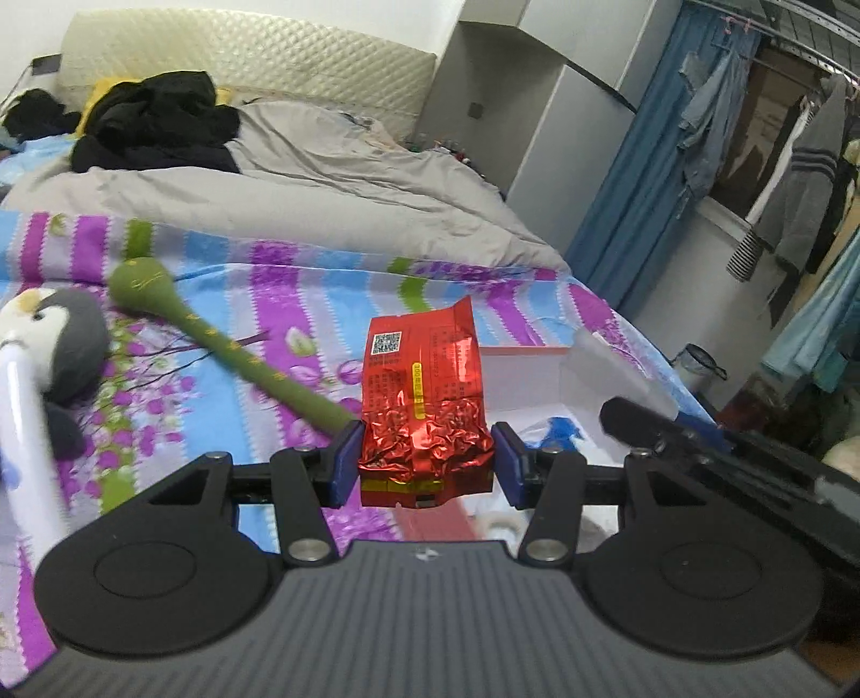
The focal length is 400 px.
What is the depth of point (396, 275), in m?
0.70
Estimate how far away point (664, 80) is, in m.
1.76
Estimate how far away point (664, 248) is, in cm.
204.8
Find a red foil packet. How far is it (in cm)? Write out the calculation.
Position in the image: (428, 444)
Opposite edges: (362, 408), (483, 399)
Size in pixels = √((483 − 362)² + (408 − 399)²) = 121 px
True size ≈ 4.7 cm
Depth = focal length × true size / size in pixels = 400 × 4.7 / 121 = 15.5 cm
